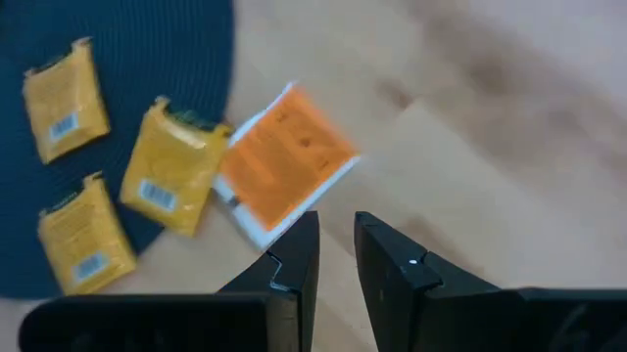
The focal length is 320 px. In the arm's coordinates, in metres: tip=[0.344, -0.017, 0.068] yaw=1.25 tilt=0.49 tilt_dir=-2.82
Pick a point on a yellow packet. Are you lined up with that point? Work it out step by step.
Yellow packet: at (172, 181)
Going straight down, the gripper lands at: (371, 209)
Gap right in the image ≈ -0.124 m
Gap up in the image ≈ 0.016 m
Image right, in the arm's axes = (cos(yaw), sin(yaw)) = (cos(1.25), sin(1.25)) = (0.315, 0.949)
Image up, in the arm's axes = (-sin(yaw), cos(yaw)) = (-0.949, 0.315)
Move = gap right × image right + gap up × image up = -0.124 × (0.315, 0.949) + 0.016 × (-0.949, 0.315) = (-0.054, -0.113) m
Goal = tip + move = (0.344, -0.017) + (-0.054, -0.113) = (0.290, -0.130) m
Distance to move = √((-0.054)² + (-0.113)²) = 0.125 m
Lined up (within 0.02 m)? 0.125 ≥ 0.02, so no
